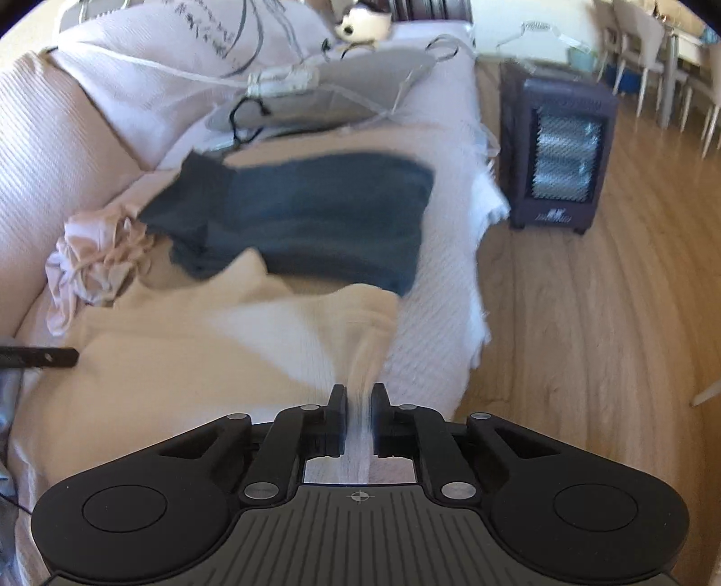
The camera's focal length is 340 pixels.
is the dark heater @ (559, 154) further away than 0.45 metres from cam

yes

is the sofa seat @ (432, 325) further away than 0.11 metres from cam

yes

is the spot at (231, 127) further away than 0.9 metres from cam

no

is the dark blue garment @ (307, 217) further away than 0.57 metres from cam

no

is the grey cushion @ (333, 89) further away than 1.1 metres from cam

no

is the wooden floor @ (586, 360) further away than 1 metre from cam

no

